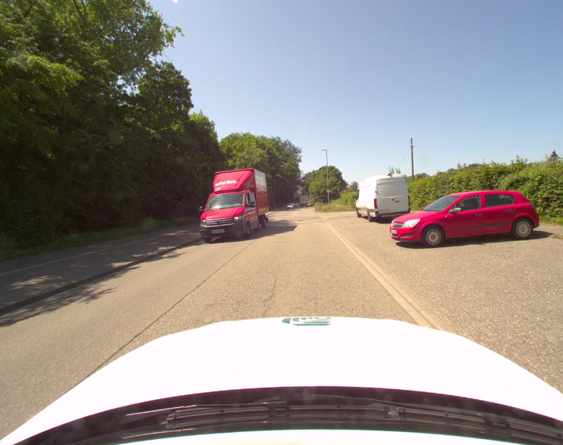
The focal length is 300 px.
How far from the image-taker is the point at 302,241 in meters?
11.4

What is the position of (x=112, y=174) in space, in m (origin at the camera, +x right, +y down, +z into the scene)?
(-9.36, -2.70, 17.51)

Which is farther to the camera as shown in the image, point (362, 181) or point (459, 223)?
point (362, 181)

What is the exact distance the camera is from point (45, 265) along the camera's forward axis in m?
9.28

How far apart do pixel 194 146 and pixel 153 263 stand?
19597mm

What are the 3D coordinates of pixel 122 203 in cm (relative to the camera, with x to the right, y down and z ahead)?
(-895, -113, 1791)

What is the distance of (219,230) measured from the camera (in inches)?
524

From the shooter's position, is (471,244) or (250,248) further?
(250,248)

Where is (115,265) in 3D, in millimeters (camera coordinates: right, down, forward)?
(-4566, 1151, 8913)

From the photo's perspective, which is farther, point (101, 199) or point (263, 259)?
point (101, 199)

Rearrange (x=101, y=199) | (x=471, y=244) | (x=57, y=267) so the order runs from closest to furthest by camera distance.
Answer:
(x=471, y=244)
(x=57, y=267)
(x=101, y=199)

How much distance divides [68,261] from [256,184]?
8.93 metres

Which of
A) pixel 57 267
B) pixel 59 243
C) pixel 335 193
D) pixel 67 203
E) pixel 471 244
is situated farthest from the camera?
pixel 335 193

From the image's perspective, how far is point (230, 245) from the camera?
459 inches

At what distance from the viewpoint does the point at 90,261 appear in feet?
31.7

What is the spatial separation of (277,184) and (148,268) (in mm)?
69611

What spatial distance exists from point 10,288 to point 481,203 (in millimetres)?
11551

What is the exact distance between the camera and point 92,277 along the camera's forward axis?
781 cm

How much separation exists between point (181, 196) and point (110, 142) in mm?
14937

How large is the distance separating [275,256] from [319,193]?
52164 mm

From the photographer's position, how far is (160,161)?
2624 centimetres

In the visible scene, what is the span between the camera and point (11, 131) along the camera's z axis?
1025 centimetres

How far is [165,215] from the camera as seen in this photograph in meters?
26.6
